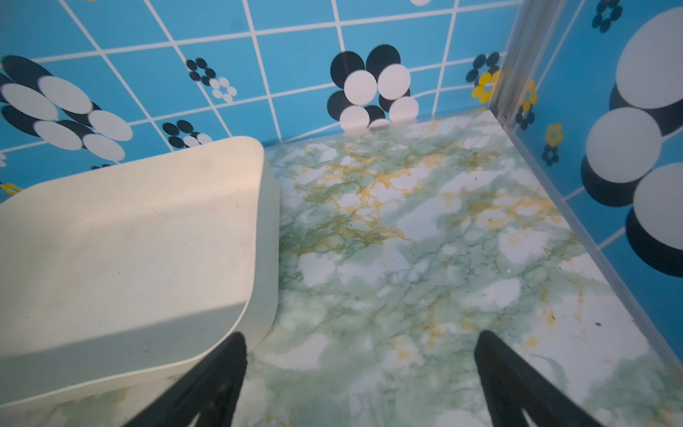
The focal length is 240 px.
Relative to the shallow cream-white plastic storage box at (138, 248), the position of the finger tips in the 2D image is lower.
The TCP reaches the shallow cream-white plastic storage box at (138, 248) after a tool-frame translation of 11.7 in to the left, 4.0 in down and 8.0 in forward.
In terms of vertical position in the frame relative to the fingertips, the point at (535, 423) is further down.
